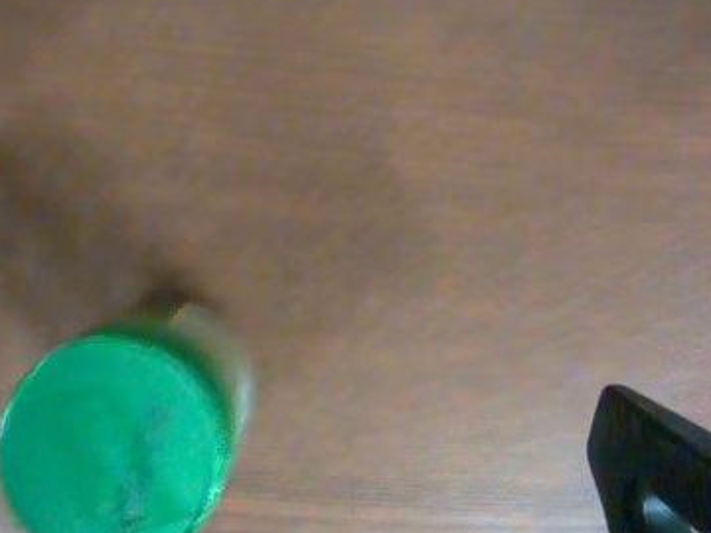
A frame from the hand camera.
Is the green-lidded jar at pixel (x=131, y=403) on the gripper's line, within 1.6 in?
1) Yes
2) No

2)

Compute the depth of the green-lidded jar at pixel (x=131, y=403) in camera coordinates.
1) 33.1 in
2) 3.2 in
3) 15.1 in
4) 6.9 in

4)

